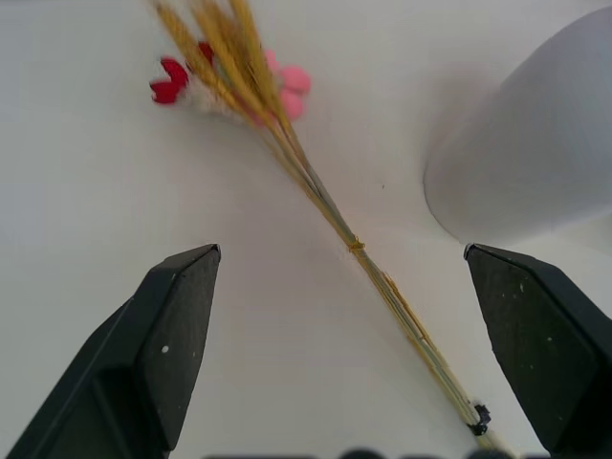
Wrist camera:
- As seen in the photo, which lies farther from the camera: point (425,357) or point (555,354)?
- Point (425,357).
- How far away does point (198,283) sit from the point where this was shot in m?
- 0.084 m.
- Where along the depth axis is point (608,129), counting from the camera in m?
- 0.125 m.
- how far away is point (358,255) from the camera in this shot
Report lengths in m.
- 0.211 m.
